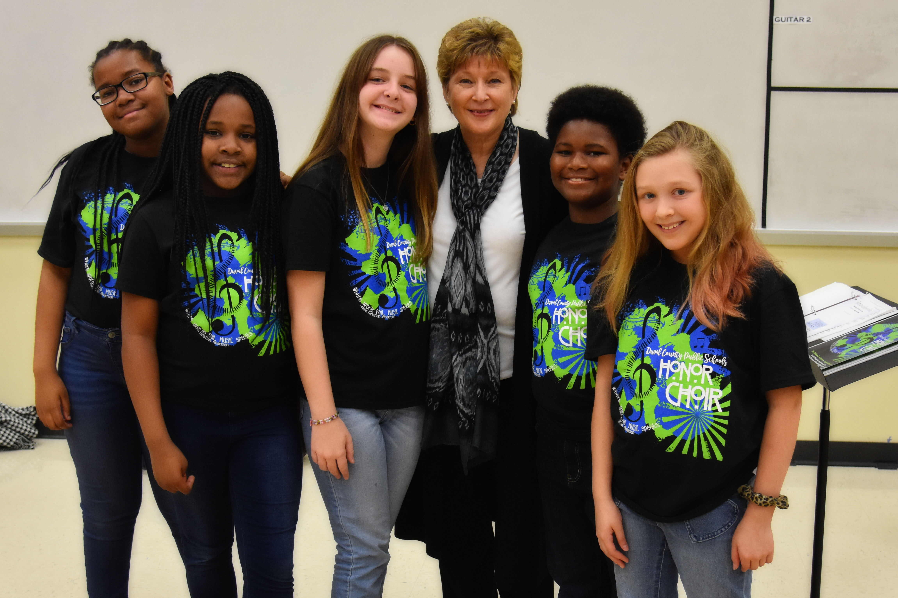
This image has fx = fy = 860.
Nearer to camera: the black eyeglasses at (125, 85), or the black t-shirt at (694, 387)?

the black t-shirt

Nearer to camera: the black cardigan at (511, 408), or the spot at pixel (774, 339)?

the spot at pixel (774, 339)

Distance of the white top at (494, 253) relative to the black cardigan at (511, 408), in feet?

1.1 ft

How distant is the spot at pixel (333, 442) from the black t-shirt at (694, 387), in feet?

2.2 ft

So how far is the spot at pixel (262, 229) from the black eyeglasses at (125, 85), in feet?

1.5 ft

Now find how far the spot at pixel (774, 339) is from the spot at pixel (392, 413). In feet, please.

2.4 ft

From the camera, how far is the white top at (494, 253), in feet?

5.9 ft

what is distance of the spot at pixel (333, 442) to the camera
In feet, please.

5.3 ft

